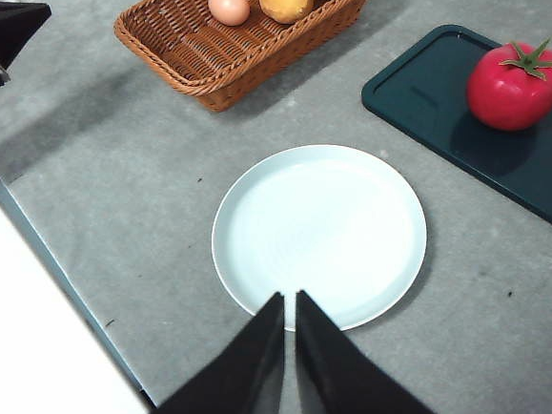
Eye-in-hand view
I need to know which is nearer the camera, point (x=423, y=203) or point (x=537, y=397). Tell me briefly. Point (x=537, y=397) sits closer.
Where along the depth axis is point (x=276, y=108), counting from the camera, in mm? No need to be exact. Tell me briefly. Approximately 485 mm.
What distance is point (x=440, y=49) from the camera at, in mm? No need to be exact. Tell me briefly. I'd say 490 mm.
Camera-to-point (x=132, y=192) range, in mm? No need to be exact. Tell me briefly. I'd say 451 mm.
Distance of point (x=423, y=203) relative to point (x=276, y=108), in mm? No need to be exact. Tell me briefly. I'd say 197 mm.
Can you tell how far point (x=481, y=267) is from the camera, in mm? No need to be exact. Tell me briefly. Maybe 351 mm.
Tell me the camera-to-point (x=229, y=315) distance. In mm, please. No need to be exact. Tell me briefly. Depth: 364 mm.
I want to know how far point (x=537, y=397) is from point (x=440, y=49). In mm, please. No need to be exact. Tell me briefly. Around 369 mm.
